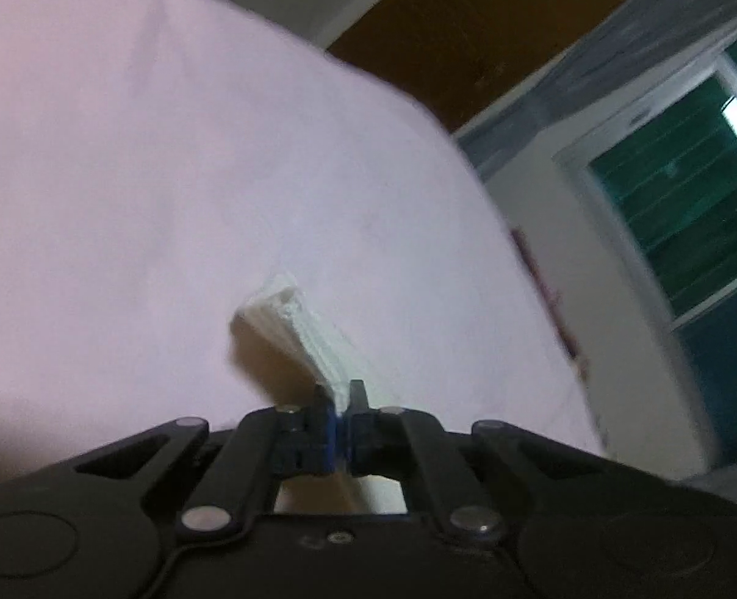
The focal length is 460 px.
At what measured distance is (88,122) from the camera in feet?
0.391

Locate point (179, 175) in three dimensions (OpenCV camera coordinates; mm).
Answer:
(-65, -43, 143)

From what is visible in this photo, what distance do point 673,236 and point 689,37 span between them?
0.825 meters

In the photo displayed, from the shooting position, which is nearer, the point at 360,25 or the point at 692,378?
the point at 692,378

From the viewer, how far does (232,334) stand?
13.4 centimetres

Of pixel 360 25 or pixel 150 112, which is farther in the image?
pixel 360 25

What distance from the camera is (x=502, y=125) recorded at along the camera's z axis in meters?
1.629

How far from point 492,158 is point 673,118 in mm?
825

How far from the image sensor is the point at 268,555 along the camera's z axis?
0.054 metres

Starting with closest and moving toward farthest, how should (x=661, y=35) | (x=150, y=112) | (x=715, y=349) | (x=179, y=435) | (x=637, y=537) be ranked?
1. (x=637, y=537)
2. (x=179, y=435)
3. (x=150, y=112)
4. (x=661, y=35)
5. (x=715, y=349)

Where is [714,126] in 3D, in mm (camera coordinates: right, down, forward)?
(1434, -682, 1357)

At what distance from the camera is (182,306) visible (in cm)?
12.3

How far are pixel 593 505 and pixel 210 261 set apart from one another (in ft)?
0.409

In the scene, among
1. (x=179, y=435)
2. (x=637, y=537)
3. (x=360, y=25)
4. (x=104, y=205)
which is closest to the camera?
(x=637, y=537)

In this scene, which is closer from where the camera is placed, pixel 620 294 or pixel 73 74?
pixel 73 74

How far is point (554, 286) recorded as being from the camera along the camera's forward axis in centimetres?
175.3

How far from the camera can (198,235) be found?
0.458 ft

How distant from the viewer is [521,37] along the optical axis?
1.590m

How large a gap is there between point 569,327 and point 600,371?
23.4 centimetres

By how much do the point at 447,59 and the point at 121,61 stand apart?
6.342 ft

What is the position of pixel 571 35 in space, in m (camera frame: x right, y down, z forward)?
(0.840, -1.050, 1.477)

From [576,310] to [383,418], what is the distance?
1.824 meters

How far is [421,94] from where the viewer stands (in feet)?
6.053
